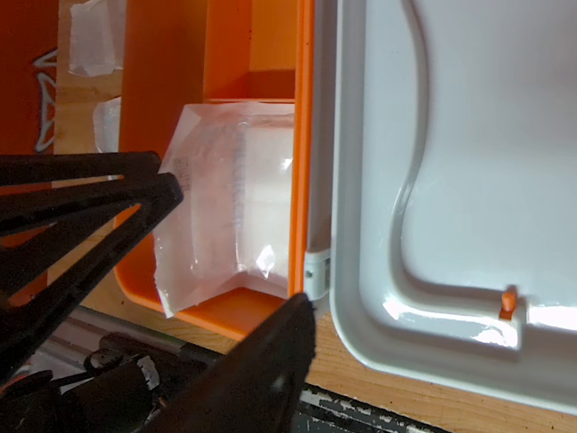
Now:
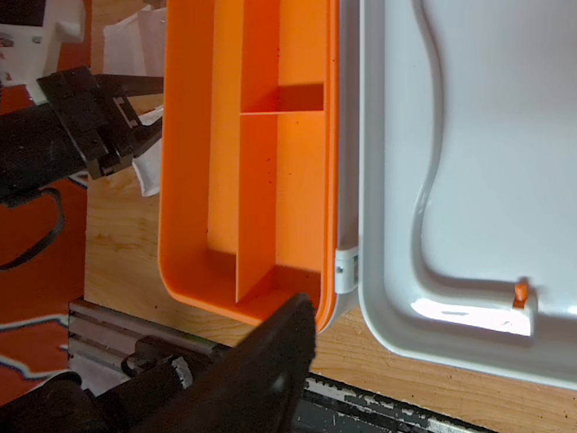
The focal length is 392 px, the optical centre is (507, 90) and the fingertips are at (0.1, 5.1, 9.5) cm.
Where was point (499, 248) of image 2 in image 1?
[485, 252]
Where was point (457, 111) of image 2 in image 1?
[444, 103]
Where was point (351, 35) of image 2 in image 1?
[328, 17]
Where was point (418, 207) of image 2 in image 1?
[398, 207]
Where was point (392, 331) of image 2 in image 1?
[366, 342]
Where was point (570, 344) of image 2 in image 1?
[562, 360]
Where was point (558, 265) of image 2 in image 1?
[550, 273]
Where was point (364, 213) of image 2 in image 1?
[337, 212]
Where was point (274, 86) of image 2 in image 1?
[243, 71]
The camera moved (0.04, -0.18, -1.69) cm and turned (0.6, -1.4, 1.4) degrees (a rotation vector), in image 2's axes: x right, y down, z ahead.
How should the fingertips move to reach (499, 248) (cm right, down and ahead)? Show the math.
In image 1: (485, 252)
Lens distortion: small, but non-square pixels can throw off triangulation
Depth by eye ≈ 19.7 cm
Right of the camera ≈ -0.4 cm
Down from the camera ≈ 7.4 cm
From the fingertips = (right, down, depth) − fingertips = (-0.4, 7.4, 19.7) − (0.1, 5.1, 9.5) = (-0.5, 2.3, 10.2) cm
Between the fingers? no
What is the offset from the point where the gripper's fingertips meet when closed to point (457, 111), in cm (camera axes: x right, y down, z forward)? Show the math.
In image 1: (444, 103)
Lens distortion: small
Corrected for the turn = (444, 103) rotated by (-0.6, 1.4, -1.4) degrees = (454, 108)
Parallax in x = 454 − 457 = -3 px, too small to triangulate
Depth by eye ≈ 21.0 cm
Right of the camera = (x − centre x) × depth ÷ focal length = (457 − 507) × 21.0 ÷ 392 = -2.7 cm
Down from the camera = (y − centre y) × depth ÷ focal length = (111 − 90) × 21.0 ÷ 392 = 1.1 cm
From the fingertips = (right, down, depth) − fingertips = (-2.7, 1.1, 21.0) − (0.1, 5.1, 9.5) = (-2.8, -4.0, 11.5) cm
Between the fingers? no
